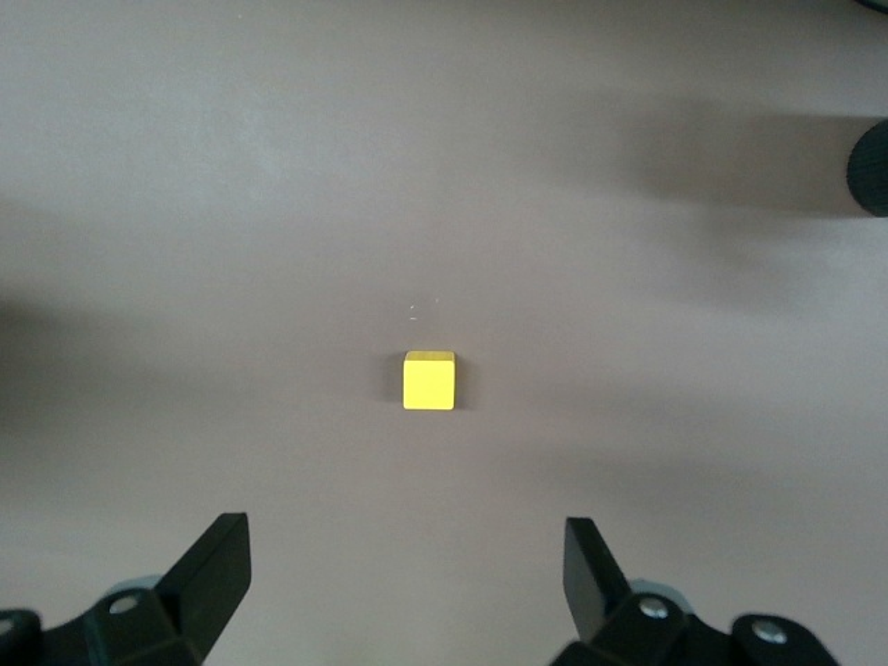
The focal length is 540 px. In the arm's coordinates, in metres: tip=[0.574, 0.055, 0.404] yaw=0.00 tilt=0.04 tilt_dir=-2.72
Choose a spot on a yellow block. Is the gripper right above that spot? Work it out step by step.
Yellow block: at (430, 371)
Going straight down, the gripper lands at: (448, 340)
Error right in the picture ≈ -0.016 m
Error up in the picture ≈ -0.021 m
Picture right, in the arm's axes = (cos(yaw), sin(yaw)) = (cos(0.00), sin(0.00)) = (1.000, 0.000)
Picture up, in the arm's axes = (-sin(yaw), cos(yaw)) = (0.000, 1.000)
Move = error right · picture right + error up · picture up = -0.016 · (1.000, 0.000) + (-0.021) · (0.000, 1.000) = (-0.016, -0.021) m
Target = tip + move = (0.574, 0.055) + (-0.016, -0.021) = (0.558, 0.034) m
Distance to move = √((-0.016)² + (-0.021)²) = 0.026 m
Lined up (within 0.02 m)? 0.026 ≥ 0.02, so no
